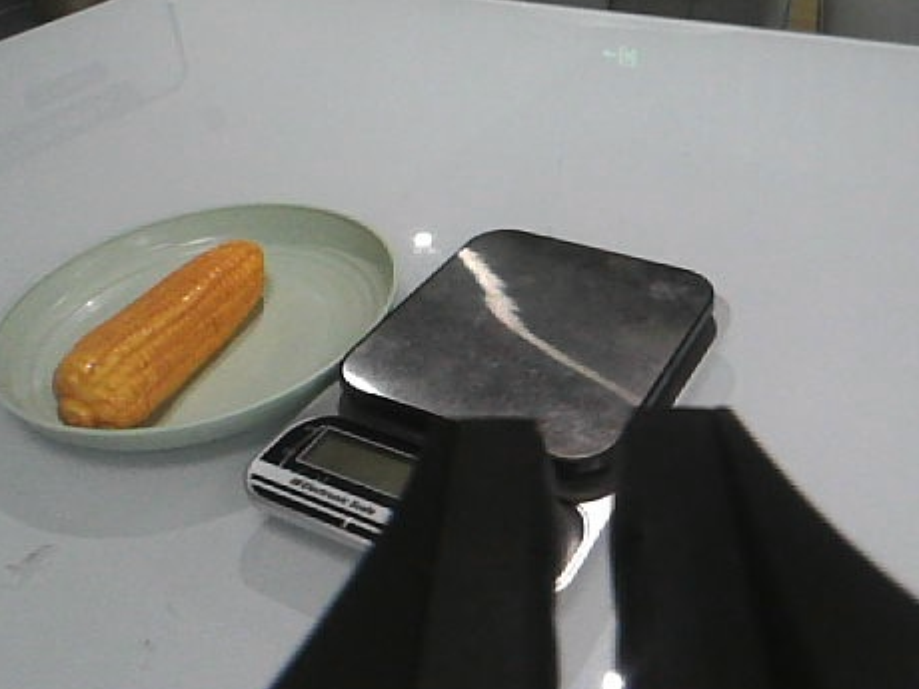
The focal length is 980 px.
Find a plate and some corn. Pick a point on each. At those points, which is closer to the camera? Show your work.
Plate: at (330, 268), depth ≈ 56.1 cm
Corn: at (148, 350), depth ≈ 44.9 cm
Depths: 44.9 < 56.1
Closer to the camera: corn
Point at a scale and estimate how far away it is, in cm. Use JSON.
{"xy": [560, 334], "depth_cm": 44.8}
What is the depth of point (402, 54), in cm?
88.3
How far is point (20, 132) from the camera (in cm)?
77.5
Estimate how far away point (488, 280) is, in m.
0.487
